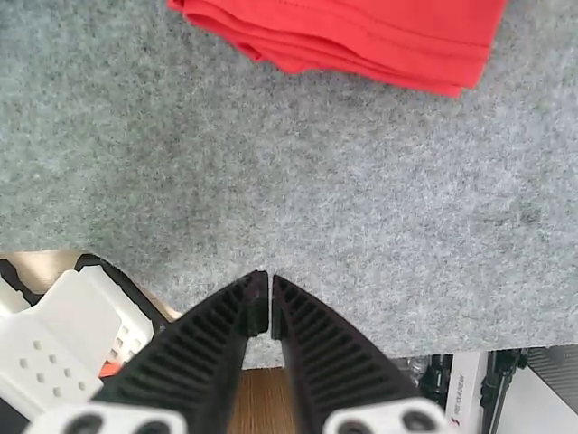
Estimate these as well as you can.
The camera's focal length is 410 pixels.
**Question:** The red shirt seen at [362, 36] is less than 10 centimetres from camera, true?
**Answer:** no

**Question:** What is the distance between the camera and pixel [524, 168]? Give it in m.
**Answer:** 0.241 metres.

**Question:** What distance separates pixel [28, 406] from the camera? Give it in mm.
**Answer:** It's roughly 146 millimetres from the lens.

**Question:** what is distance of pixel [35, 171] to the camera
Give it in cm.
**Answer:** Approximately 21.1 centimetres.

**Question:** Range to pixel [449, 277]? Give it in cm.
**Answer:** Somewhere near 26.4 centimetres.

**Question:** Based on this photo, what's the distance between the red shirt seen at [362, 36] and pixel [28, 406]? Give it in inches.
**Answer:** Looks like 7.7 inches.

